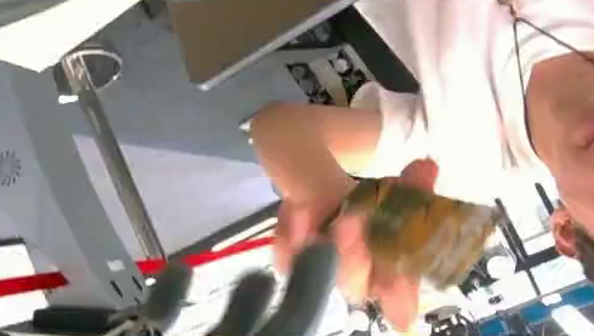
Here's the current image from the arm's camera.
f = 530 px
Question: I need to know: is pixel (x=39, y=221) over 300 cm from the camera? (Y/N)
Answer: N.

Question: For my depth test, please say which of pixel (x=276, y=1) and pixel (x=95, y=21) is the farther object. Reply in plain English.
Answer: In terms of distance to the camera, between pixel (x=276, y=1) and pixel (x=95, y=21) the larger belongs to pixel (x=95, y=21).

Question: How far off is pixel (x=68, y=289) from whoever took this picture? Reply in plain English.
Answer: Relative to the camera, pixel (x=68, y=289) sits at a depth of 138.5 cm.

Question: distance pixel (x=95, y=21) and pixel (x=39, y=221)
Reply in plain English.
Answer: The distance from pixel (x=95, y=21) to pixel (x=39, y=221) is 94.4 cm.

Question: how far apart pixel (x=68, y=289) and pixel (x=276, y=1)
Reply in plain English.
Answer: The actual distance between pixel (x=68, y=289) and pixel (x=276, y=1) is close to 139.8 cm.

